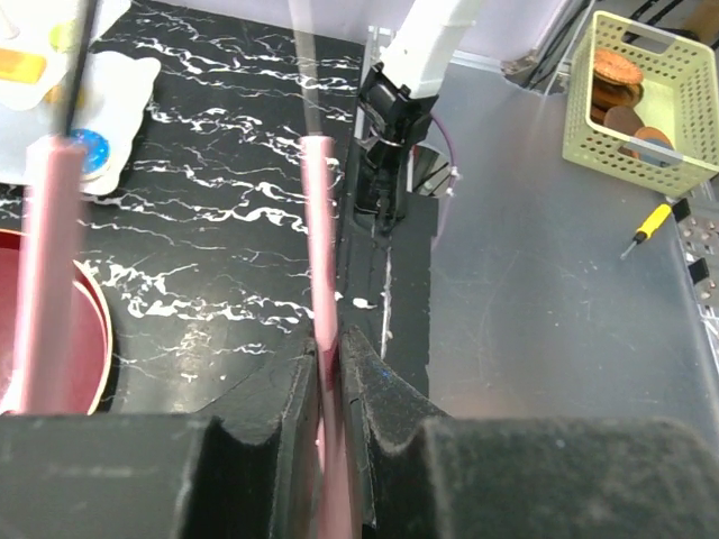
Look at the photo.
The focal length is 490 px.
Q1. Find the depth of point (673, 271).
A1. Estimated at 70.9 centimeters.

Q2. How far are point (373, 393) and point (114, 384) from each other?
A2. ~47.3 centimeters

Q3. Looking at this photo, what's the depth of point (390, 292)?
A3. It's about 59.4 centimeters away.

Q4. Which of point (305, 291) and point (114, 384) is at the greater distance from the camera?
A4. Point (305, 291) is the farther one.

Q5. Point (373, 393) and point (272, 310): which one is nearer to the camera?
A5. Point (373, 393), I think.

